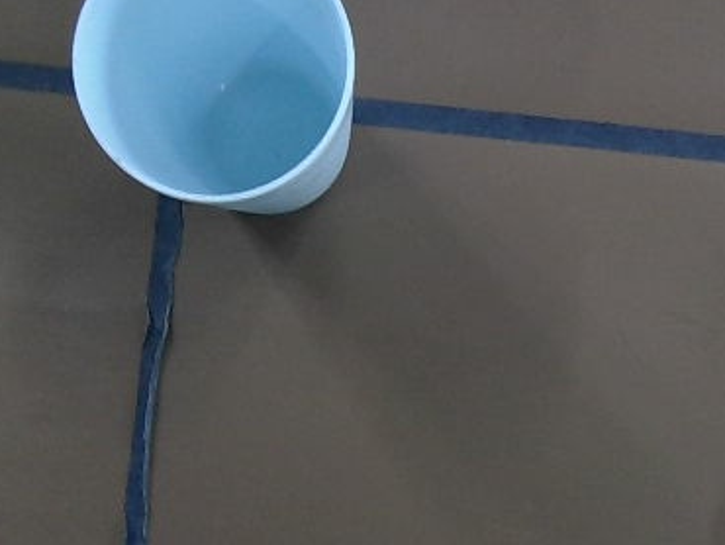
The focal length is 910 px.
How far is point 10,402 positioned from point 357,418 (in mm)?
123

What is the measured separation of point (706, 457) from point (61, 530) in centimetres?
23.1

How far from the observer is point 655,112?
32.8 cm

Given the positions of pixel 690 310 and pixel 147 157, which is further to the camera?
pixel 690 310

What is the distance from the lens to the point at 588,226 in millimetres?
326

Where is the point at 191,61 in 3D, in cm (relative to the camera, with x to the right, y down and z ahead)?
(-5.6, -6.9, 31.3)

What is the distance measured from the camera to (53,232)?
1.122ft

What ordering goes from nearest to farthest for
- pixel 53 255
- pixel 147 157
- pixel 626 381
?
pixel 147 157 → pixel 626 381 → pixel 53 255

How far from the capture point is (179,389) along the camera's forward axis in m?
0.332

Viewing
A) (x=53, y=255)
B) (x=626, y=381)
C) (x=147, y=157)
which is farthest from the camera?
(x=53, y=255)

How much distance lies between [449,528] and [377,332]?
75mm

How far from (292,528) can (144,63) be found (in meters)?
0.163

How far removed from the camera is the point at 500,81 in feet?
1.097

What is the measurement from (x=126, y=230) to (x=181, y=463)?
86 mm

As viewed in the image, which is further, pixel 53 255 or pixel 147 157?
pixel 53 255

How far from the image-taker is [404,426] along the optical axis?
324mm

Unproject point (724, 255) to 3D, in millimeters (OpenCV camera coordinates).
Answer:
(131, -6, 321)

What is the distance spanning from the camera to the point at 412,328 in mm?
327

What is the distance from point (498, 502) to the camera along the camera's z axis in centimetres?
31.8

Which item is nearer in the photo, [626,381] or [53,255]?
[626,381]

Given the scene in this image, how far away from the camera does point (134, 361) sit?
1.097 ft

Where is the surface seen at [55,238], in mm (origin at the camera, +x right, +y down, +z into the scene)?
(-109, -12, 342)

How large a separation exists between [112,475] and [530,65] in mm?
210
